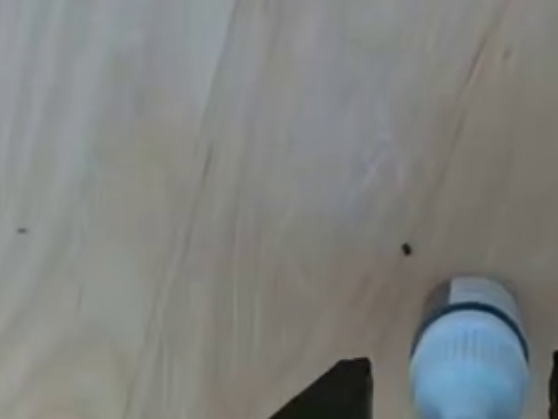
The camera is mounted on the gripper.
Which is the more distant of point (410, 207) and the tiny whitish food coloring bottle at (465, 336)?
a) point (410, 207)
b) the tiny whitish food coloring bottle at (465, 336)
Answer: a
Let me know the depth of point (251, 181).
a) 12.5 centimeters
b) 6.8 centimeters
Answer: a
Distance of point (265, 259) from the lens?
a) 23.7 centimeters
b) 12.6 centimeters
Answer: b
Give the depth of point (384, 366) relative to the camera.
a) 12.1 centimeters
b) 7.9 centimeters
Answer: a
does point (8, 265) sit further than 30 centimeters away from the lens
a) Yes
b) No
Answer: b
